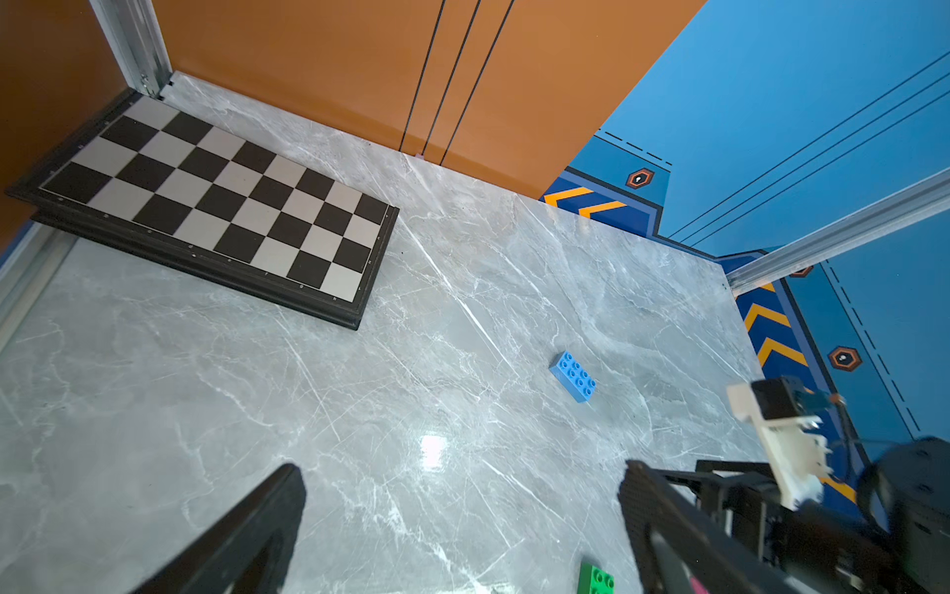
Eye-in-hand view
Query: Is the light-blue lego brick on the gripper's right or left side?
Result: right
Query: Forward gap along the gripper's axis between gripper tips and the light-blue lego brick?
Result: 311mm
